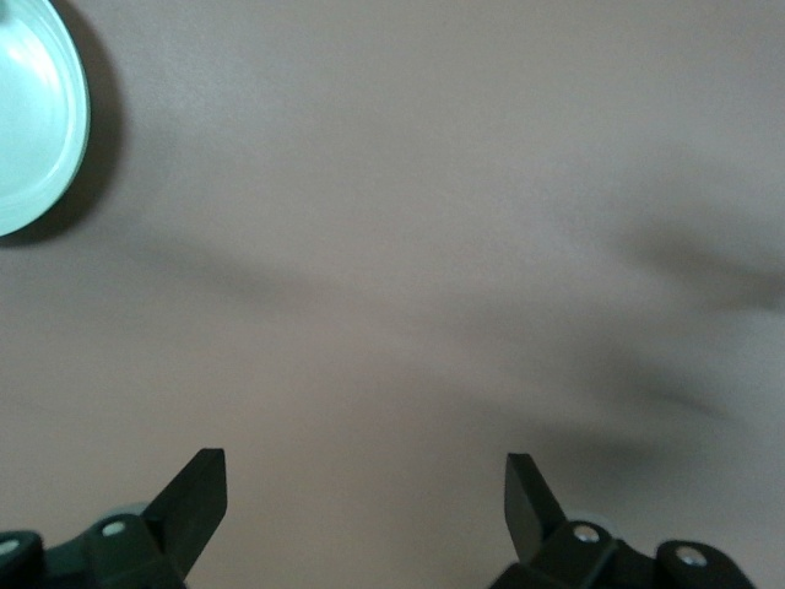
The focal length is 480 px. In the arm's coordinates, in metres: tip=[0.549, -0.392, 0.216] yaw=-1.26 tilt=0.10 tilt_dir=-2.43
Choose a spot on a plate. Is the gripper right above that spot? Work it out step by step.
Plate: at (44, 103)
Where the gripper would land: (372, 329)
Error right in the image ≈ -0.227 m
Error up in the image ≈ 0.172 m
Image right, in the arm's axes = (cos(yaw), sin(yaw)) = (cos(-1.26), sin(-1.26)) = (0.306, -0.952)
Image up, in the arm's axes = (-sin(yaw), cos(yaw)) = (0.952, 0.306)
Move = error right · image right + error up · image up = -0.227 · (0.306, -0.952) + 0.172 · (0.952, 0.306) = (0.094, 0.269) m
Goal = tip + move = (0.549, -0.392) + (0.094, 0.269) = (0.643, -0.123) m
Length of the move = √(0.094² + 0.269²) = 0.285 m
Lined up (within 0.02 m)? 0.285 ≥ 0.02, so no
